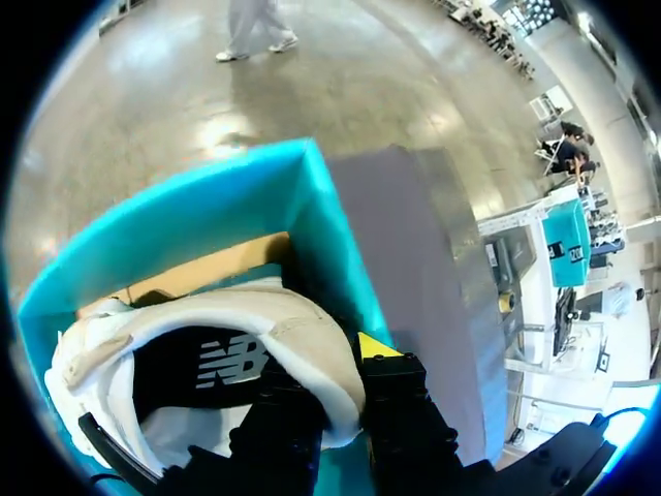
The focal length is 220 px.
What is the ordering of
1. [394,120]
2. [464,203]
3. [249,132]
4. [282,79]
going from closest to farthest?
1. [464,203]
2. [249,132]
3. [282,79]
4. [394,120]

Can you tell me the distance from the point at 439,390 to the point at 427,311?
0.458 feet

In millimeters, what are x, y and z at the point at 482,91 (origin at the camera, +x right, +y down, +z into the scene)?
(2123, -2504, 2127)

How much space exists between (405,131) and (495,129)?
5.739ft

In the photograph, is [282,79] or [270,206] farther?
[282,79]

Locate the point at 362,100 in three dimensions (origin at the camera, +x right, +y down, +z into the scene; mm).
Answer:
(123, -1111, 1293)

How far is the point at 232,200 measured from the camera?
0.115 m

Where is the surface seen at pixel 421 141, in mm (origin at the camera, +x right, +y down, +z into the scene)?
(581, -853, 1414)

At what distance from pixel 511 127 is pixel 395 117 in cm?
259.9

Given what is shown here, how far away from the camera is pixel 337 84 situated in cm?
124.9

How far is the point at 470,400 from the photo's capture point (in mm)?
292

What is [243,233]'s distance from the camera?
176mm

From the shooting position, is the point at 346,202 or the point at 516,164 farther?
the point at 516,164

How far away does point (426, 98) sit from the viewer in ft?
5.095

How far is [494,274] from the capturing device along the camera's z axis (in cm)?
83.5

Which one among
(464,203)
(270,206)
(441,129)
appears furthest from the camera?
(441,129)

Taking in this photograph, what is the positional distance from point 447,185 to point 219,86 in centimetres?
156.6

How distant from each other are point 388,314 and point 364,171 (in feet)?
0.610

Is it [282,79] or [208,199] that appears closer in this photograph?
[208,199]

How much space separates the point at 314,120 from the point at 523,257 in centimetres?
140.9

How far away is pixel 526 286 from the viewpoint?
1.546 m

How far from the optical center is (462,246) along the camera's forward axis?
12.39 inches

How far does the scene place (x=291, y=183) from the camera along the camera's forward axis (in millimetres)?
126
